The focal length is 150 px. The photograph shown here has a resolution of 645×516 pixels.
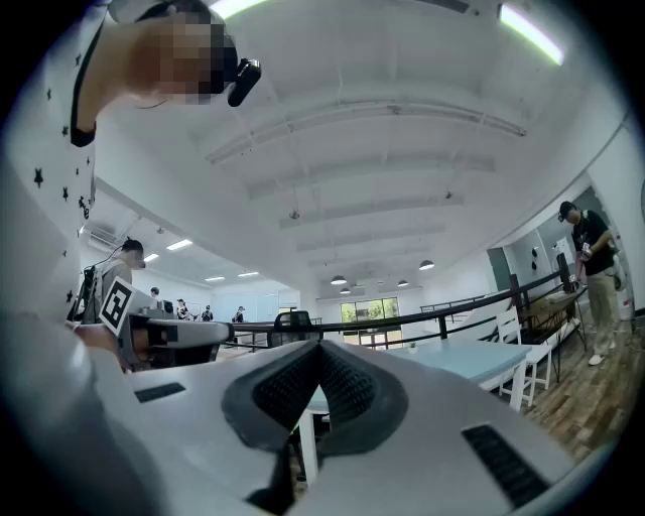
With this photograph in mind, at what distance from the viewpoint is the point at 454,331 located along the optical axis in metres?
1.136

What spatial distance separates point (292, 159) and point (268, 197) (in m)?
1.124

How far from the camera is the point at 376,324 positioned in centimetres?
132.8

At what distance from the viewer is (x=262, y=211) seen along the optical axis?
3514mm

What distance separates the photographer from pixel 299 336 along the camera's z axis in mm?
1245

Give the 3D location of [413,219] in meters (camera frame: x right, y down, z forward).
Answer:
(2.943, -1.401, 4.348)

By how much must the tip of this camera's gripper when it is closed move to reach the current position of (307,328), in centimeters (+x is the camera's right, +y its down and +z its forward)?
(-11.6, 52.0, 116.4)

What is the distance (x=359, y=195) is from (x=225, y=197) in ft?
9.558

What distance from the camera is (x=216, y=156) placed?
180.4cm

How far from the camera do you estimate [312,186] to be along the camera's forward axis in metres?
3.082

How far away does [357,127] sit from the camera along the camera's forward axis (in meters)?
1.862

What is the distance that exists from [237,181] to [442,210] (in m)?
5.563

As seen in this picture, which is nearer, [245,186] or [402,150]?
[402,150]

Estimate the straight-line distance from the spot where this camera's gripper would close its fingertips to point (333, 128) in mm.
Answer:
2757

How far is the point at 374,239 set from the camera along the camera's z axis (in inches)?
201.12

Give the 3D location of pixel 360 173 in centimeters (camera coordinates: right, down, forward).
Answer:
(73.7, -171.0, 263.0)

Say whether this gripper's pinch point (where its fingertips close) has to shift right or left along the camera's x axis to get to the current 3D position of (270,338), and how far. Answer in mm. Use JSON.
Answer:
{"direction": "left", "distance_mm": 452}

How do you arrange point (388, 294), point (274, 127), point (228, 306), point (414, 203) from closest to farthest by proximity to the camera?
1. point (274, 127)
2. point (414, 203)
3. point (228, 306)
4. point (388, 294)

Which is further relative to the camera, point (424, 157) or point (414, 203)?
point (414, 203)

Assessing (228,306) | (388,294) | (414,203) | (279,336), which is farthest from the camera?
(388,294)

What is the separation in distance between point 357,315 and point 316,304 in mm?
2025

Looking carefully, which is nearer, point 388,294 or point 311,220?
point 311,220

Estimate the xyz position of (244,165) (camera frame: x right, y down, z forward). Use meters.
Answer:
(-1.391, -1.745, 2.287)

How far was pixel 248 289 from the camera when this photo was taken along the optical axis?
623.3cm

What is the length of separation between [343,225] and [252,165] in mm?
3009

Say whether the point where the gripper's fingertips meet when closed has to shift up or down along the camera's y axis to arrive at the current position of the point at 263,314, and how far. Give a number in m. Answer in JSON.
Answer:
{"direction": "down", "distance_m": 2.086}

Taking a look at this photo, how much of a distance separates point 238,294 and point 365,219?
19.485 ft
